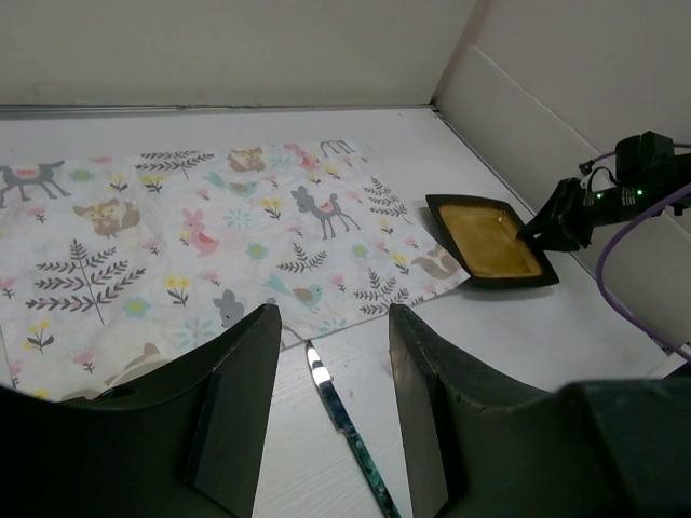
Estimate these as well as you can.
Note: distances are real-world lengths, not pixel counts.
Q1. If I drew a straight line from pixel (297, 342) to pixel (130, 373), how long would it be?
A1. 17.3 centimetres

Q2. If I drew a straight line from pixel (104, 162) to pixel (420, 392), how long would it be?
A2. 60.5 centimetres

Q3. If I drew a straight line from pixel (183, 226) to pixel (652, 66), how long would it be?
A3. 77.1 centimetres

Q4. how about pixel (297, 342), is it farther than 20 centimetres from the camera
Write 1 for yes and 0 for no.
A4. 1

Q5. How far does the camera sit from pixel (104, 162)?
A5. 55.8 centimetres

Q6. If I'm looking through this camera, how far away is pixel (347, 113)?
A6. 84.9 centimetres

